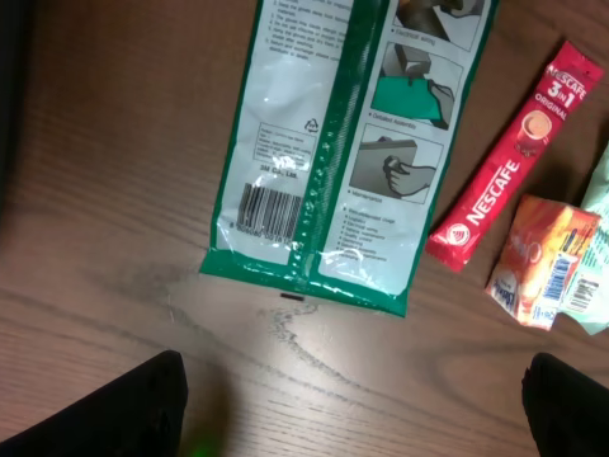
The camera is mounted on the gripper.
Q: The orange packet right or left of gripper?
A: Right.
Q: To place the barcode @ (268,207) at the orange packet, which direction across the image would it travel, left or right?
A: Right.
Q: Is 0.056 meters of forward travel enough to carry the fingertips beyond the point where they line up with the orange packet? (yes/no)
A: No.
